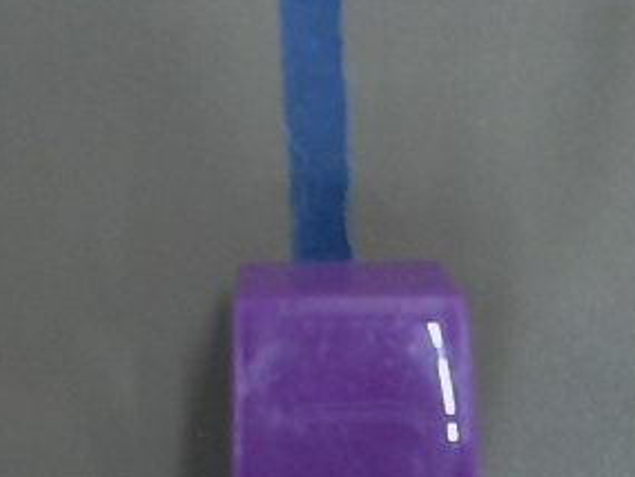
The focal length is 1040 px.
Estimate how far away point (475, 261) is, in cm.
16.7
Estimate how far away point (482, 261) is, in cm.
16.7
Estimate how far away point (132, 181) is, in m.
0.17
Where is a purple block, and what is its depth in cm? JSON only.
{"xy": [353, 377], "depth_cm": 13.5}
